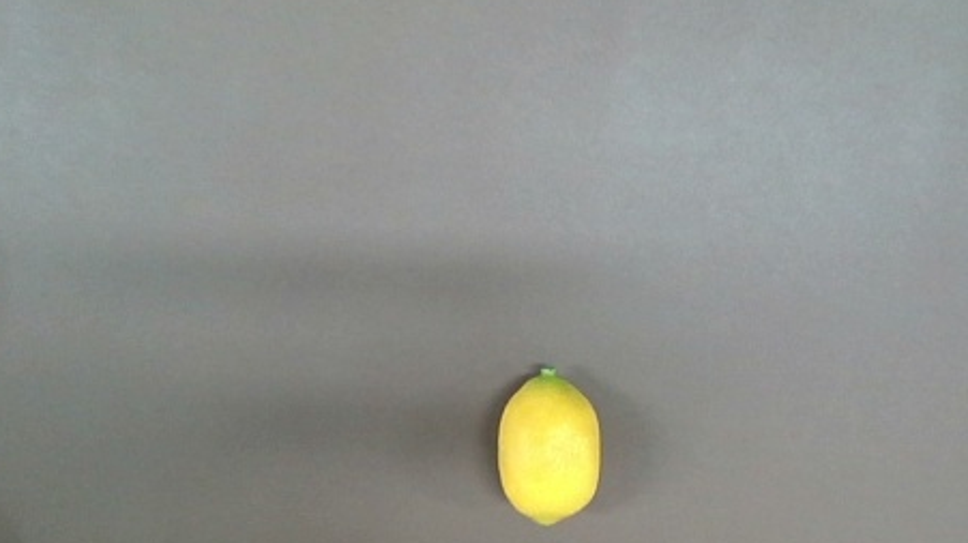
the lemon distance from viewpoint (mm) = 469
the lemon grip opening (mm) = 61
real length of the lemon (mm) = 92
